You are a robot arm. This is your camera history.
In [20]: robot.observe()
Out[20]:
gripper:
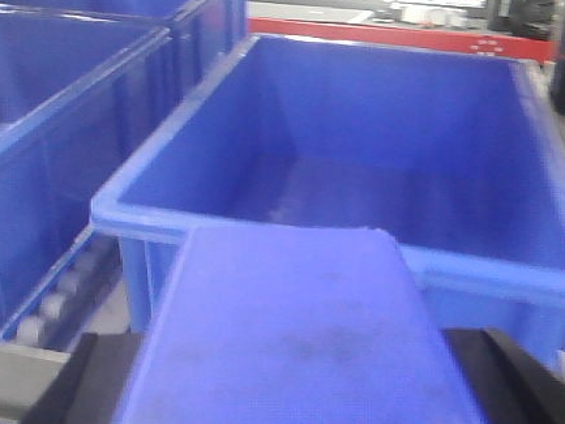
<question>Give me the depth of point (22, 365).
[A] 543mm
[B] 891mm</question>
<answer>[A]</answer>
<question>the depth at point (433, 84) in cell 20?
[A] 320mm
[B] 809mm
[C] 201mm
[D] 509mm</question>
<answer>[B]</answer>
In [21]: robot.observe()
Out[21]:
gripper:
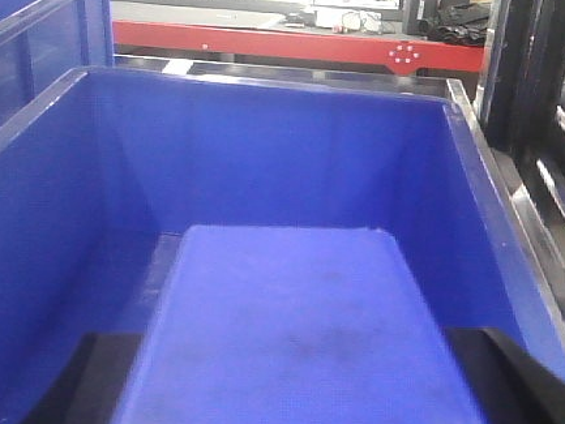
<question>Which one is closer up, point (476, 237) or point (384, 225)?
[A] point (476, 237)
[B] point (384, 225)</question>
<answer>[A]</answer>
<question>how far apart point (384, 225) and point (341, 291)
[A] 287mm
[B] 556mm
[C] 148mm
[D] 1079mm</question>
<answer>[B]</answer>
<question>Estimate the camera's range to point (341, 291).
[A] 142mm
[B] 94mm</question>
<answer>[B]</answer>
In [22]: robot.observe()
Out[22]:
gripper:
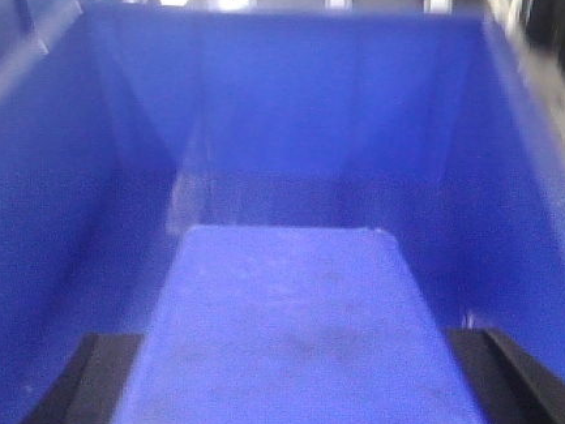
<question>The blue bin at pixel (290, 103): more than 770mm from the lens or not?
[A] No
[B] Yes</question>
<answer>[A]</answer>
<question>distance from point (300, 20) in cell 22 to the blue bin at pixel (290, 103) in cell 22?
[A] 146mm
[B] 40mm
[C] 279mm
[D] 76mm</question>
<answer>[D]</answer>
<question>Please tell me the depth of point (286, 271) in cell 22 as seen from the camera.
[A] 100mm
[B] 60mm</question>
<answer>[A]</answer>
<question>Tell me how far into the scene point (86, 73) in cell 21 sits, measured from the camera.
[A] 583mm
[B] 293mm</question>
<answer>[A]</answer>
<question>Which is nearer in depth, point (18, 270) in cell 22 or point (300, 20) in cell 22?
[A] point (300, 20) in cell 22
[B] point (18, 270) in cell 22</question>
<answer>[B]</answer>
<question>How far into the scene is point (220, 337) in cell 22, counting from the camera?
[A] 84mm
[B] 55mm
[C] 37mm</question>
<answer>[A]</answer>
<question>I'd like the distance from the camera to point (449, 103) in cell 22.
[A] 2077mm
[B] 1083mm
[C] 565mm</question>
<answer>[C]</answer>
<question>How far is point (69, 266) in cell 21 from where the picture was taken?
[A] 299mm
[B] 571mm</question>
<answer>[B]</answer>
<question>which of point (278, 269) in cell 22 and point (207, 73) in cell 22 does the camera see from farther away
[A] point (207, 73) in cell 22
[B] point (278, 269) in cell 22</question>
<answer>[A]</answer>
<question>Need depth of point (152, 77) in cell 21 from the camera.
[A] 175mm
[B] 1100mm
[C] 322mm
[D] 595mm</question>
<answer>[D]</answer>
